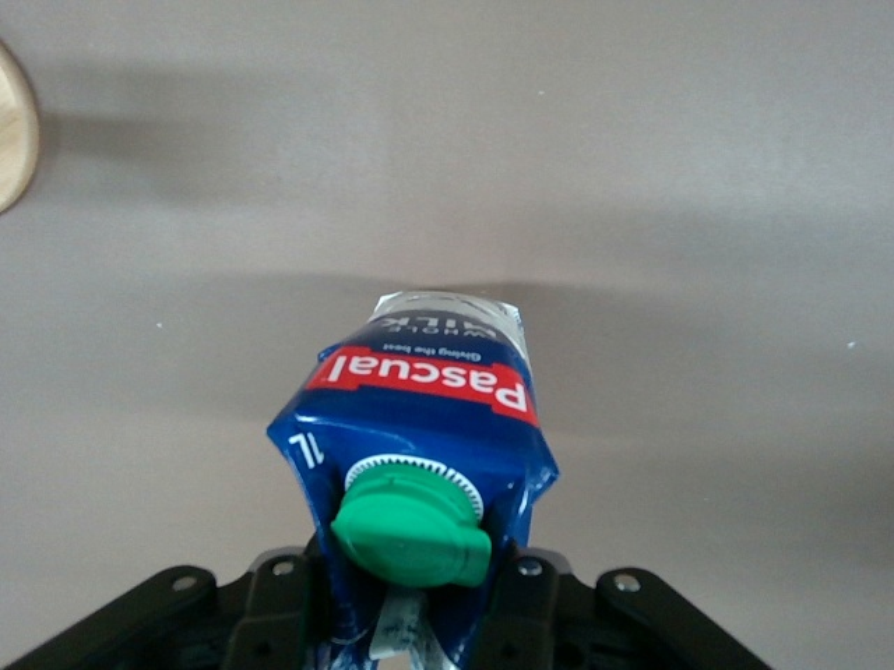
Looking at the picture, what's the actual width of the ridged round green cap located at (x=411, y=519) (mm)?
approximately 34 mm
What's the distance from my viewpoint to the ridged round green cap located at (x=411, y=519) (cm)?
approximately 11.3 cm
